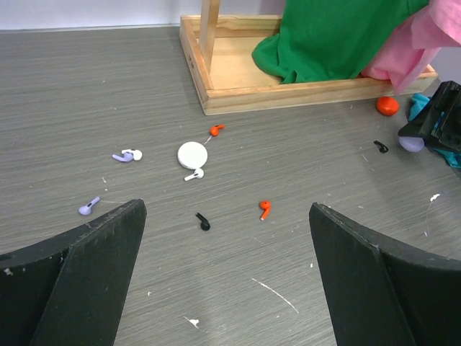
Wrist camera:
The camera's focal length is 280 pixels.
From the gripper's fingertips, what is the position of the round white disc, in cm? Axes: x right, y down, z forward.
(-6.0, -4.9, 31.7)
